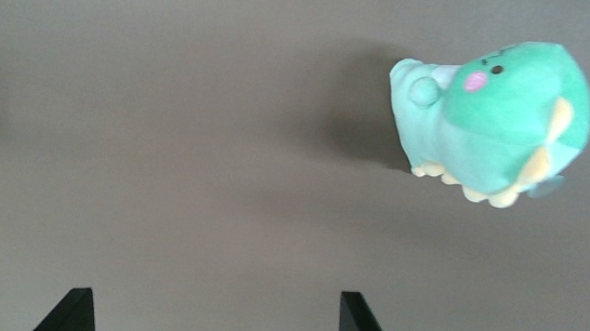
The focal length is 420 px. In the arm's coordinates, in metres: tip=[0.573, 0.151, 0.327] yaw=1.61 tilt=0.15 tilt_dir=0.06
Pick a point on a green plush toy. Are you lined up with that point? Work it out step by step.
Green plush toy: pixel (495, 124)
Where the gripper would land: (234, 124)
Gap right in the image ≈ 0.199 m
Gap up in the image ≈ 0.033 m
Image right, in the arm's axes = (cos(yaw), sin(yaw)) = (cos(1.61), sin(1.61)) = (-0.039, 0.999)
Image up, in the arm's axes = (-sin(yaw), cos(yaw)) = (-0.999, -0.039)
Move = gap right × image right + gap up × image up = 0.199 × (-0.039, 0.999) + 0.033 × (-0.999, -0.039) = (-0.041, 0.198) m
Goal = tip + move = (0.573, 0.151) + (-0.041, 0.198) = (0.532, 0.349) m
Length of the move = √((-0.041)² + 0.198²) = 0.202 m
Lined up (within 0.02 m)? 0.202 ≥ 0.02, so no
